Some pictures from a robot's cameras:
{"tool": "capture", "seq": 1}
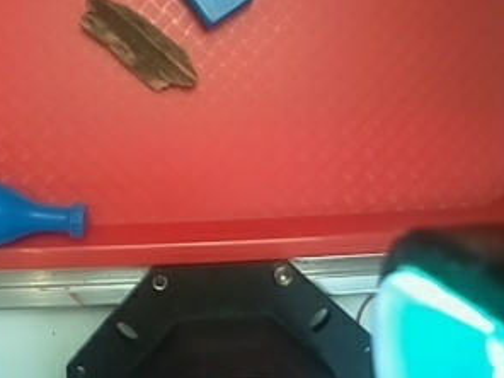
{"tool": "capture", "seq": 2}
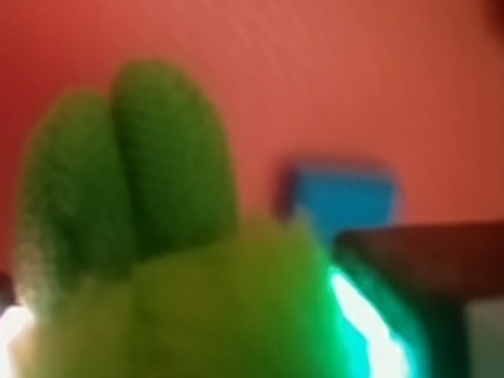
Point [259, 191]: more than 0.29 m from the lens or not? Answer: Nope.
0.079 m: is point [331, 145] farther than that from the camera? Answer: Yep.
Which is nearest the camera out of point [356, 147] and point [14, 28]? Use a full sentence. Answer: Comparing how far point [356, 147] and point [14, 28] are from the camera, the nearer is point [14, 28].
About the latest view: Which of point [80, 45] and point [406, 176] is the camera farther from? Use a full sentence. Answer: Given point [80, 45] and point [406, 176], the farther one from the lens is point [406, 176].
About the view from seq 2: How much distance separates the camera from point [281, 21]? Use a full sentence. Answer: Point [281, 21] sits 0.146 m from the camera.
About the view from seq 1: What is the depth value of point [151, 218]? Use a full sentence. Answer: Point [151, 218] is at a depth of 0.278 m.
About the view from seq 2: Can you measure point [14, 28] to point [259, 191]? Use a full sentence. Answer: A straight line from point [14, 28] to point [259, 191] would be 0.079 m long.
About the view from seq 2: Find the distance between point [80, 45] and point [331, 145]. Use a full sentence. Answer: Point [80, 45] and point [331, 145] sit about 0.073 m from each other.
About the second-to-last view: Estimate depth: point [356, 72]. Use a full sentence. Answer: The depth of point [356, 72] is 0.286 m.
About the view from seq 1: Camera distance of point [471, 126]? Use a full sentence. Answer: From where the picture was taken, point [471, 126] is about 0.296 m away.
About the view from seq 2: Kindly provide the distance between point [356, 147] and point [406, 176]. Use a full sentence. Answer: The vector from point [356, 147] to point [406, 176] has a length of 0.018 m.
